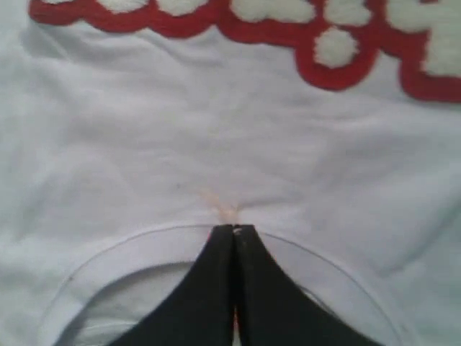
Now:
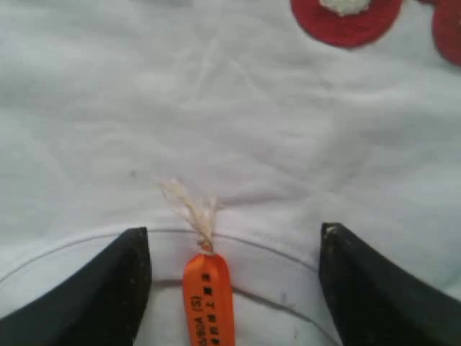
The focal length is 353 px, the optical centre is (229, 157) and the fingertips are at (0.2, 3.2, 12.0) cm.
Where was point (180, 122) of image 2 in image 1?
[212, 147]
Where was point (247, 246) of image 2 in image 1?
[262, 236]
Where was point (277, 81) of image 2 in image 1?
[284, 115]
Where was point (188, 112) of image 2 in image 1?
[218, 139]
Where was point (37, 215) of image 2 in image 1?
[108, 217]
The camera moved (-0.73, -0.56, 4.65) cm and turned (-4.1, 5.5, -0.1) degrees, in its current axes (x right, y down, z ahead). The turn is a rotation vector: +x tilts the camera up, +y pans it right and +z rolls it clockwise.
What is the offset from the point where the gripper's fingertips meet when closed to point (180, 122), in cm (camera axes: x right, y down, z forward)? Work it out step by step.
Same point in image 1: (212, 147)
Lens distortion: small
Corrected for the turn = (212, 147) rotated by (4.1, -5.5, 0.1) degrees = (178, 121)
Shift in x = 178 - 180 = -2 px, too small to triangulate
Depth: about 13.7 cm
Right of the camera = (x - centre x) * depth / focal length = (180 - 229) * 13.7 / 353 = -1.9 cm
Down from the camera = (y - centre y) * depth / focal length = (122 - 157) * 13.7 / 353 = -1.4 cm
From the fingertips = (right, down, depth) - fingertips = (-1.9, -1.4, 13.7) - (0.2, 3.2, 12.0) = (-2.1, -4.6, 1.7) cm
Is that point where the fingertips would close? no
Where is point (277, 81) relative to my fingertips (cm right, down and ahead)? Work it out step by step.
Same point in image 1: (284, 115)
Lens distortion: small
Corrected for the turn = (284, 115) rotated by (4.1, -5.5, 0.1) degrees = (250, 90)
Shift in x = 250 - 277 = -27 px
Pixels from centre = 250 - 229 = 21 px
Depth = (focal length * move right - pixels from centre * move ahead) / shift = (353 * (-0.73) - 21 * 4.65) / (-27) = (-257.69 - 97.65) / (-27) = -355.34 / (-27) = 13.2 cm
Right of the camera = (x - centre x) * depth / focal length = (277 - 229) * 13.2 / 353 = 1.8 cm
Down from the camera = (y - centre y) * depth / focal length = (81 - 157) * 13.2 / 353 = -2.8 cm
From the fingertips = (right, down, depth) - fingertips = (1.8, -2.8, 13.2) - (0.2, 3.2, 12.0) = (1.6, -6.0, 1.2) cm
Is that point where the fingertips would close? no
